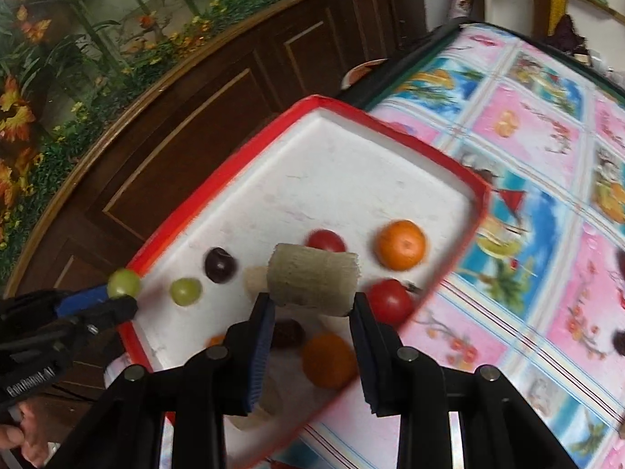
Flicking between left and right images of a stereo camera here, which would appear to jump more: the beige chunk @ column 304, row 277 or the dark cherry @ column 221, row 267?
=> the beige chunk
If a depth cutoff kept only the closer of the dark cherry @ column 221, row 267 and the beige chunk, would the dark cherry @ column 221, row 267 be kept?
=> no
